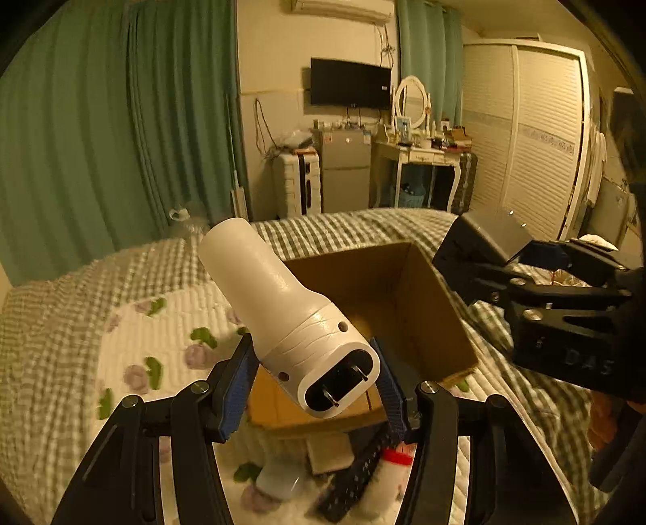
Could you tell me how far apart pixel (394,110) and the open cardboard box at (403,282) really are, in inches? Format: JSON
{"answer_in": 83.9}
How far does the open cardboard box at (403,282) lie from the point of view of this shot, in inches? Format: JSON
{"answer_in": 13.9}
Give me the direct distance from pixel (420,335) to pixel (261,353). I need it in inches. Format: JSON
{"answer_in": 11.0}
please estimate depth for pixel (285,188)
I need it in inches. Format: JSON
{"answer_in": 66.0}
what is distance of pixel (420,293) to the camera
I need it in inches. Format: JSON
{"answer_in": 12.2}
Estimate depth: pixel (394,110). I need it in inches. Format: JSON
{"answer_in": 69.6}
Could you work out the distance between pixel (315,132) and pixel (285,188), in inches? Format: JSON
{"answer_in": 19.4}
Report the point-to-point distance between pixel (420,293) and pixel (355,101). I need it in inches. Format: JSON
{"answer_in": 81.2}
